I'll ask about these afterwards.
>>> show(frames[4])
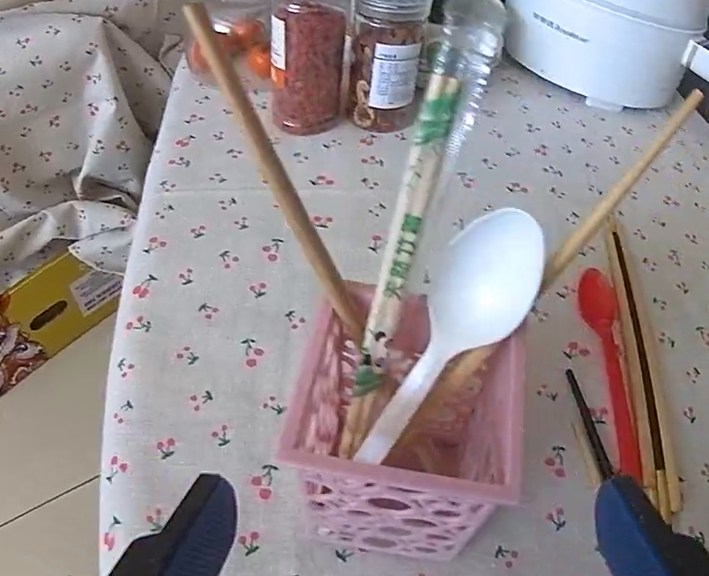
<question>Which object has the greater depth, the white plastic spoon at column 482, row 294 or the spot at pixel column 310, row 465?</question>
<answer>The white plastic spoon at column 482, row 294</answer>
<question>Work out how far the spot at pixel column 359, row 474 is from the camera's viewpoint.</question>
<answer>6.1 inches</answer>
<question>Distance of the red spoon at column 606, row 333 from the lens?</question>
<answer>12.3 inches</answer>
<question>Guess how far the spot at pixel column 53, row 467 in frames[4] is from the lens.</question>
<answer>21.9 inches</answer>
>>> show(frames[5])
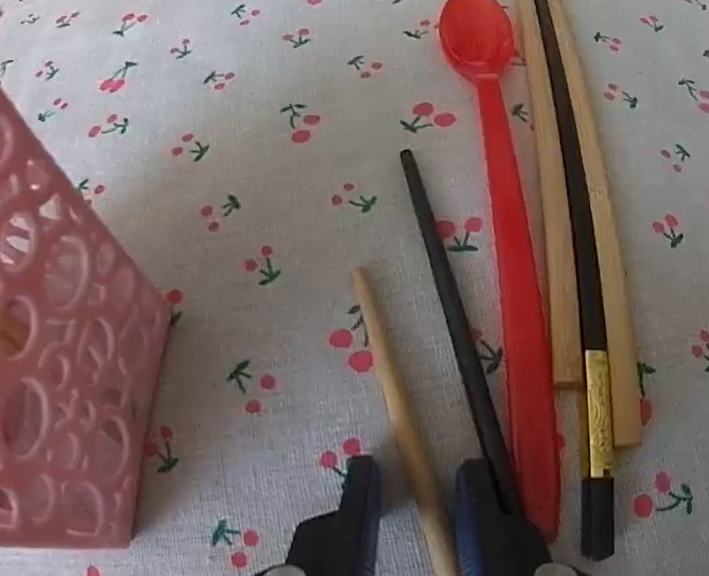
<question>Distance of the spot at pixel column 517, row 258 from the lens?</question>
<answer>5.5 inches</answer>
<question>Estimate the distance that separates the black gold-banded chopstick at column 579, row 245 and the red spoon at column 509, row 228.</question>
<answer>0.8 inches</answer>
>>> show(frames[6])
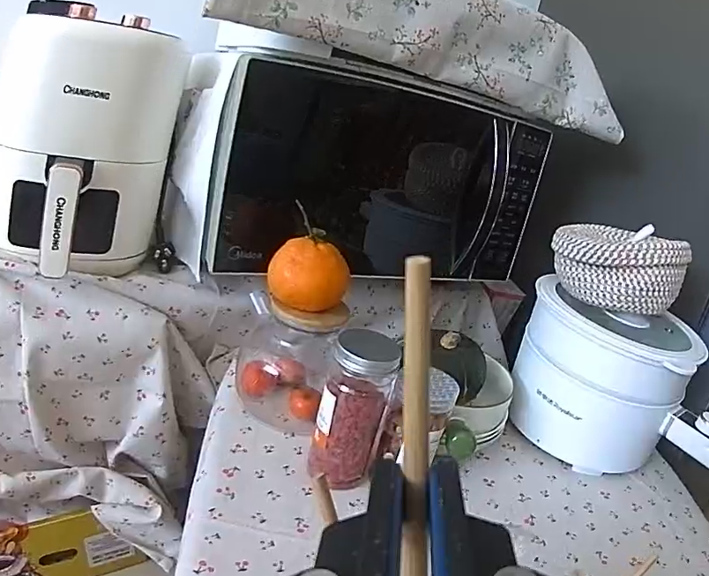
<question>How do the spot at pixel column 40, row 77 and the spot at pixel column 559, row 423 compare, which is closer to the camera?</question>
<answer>The spot at pixel column 40, row 77</answer>
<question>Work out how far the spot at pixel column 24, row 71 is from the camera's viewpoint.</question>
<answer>18.6 inches</answer>
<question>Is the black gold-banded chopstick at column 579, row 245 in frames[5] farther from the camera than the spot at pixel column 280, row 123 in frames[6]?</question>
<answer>No</answer>
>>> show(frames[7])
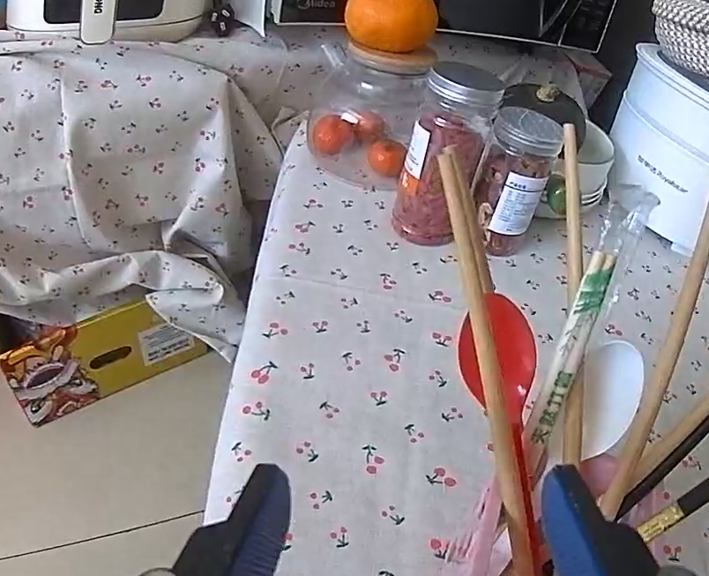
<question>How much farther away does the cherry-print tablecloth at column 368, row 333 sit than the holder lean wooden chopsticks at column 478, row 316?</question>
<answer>8.1 inches</answer>
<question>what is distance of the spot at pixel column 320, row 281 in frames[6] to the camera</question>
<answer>20.6 inches</answer>
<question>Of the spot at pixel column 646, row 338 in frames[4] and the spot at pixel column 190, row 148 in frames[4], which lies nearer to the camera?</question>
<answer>The spot at pixel column 646, row 338 in frames[4]</answer>
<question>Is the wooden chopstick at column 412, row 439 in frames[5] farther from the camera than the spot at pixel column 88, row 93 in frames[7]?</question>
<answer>No</answer>
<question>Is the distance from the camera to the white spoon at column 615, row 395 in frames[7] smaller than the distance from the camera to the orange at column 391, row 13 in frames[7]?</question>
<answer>Yes</answer>
